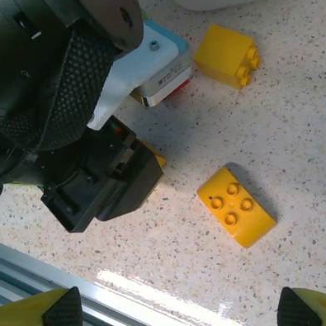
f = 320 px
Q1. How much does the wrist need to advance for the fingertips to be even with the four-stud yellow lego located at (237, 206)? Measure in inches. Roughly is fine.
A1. The four-stud yellow lego located at (237, 206): 6 inches.

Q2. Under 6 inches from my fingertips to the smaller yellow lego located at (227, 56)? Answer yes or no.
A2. no

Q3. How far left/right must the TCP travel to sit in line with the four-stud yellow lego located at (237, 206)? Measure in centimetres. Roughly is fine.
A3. Estimate: 5 centimetres to the right.

